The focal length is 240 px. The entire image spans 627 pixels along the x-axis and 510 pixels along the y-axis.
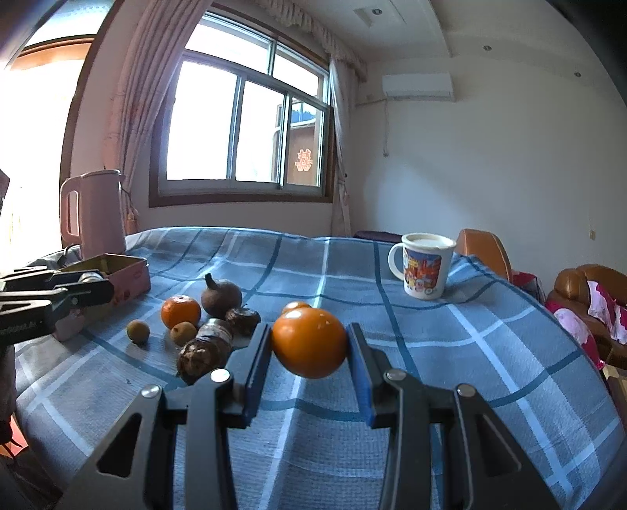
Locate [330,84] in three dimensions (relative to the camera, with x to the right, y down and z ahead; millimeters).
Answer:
(271, -2012, 2055)

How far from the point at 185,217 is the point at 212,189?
29.8 centimetres

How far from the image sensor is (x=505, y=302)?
24.7 cm

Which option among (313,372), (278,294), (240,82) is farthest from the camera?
(240,82)

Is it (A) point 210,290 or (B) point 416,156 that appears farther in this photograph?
(B) point 416,156

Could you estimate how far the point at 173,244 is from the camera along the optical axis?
51.4cm

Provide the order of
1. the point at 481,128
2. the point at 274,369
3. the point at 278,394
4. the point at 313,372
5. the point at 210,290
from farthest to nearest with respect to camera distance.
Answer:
the point at 481,128, the point at 210,290, the point at 274,369, the point at 278,394, the point at 313,372

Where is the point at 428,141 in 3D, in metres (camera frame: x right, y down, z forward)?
(1.273, -1.319, 2.008)

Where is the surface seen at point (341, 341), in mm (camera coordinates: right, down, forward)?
(16, 33, 103)

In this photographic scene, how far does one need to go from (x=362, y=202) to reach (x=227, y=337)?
2.695 m

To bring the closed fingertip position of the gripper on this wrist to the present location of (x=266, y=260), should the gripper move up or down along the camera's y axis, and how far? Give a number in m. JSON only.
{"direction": "up", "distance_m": 0.052}

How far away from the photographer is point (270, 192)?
6.084 ft

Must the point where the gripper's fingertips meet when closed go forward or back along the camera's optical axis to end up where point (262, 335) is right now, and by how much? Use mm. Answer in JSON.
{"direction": "back", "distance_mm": 24}

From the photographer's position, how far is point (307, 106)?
6.673 ft

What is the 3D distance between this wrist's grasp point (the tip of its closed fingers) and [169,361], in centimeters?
15.1

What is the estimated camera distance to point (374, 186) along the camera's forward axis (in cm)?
252.1

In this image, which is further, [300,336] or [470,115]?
[470,115]

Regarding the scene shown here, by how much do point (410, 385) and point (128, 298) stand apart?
14.54 inches

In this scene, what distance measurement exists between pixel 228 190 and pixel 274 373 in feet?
5.241

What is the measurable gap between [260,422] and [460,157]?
2615 millimetres

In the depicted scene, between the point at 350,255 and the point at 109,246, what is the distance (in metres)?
0.573

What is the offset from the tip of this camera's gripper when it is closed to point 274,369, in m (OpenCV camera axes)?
(-0.030, 0.053, 0.071)

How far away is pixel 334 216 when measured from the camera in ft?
8.542

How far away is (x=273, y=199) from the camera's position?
6.171 feet

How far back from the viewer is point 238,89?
4.468ft

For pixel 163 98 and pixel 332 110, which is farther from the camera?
pixel 332 110

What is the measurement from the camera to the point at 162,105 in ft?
3.104
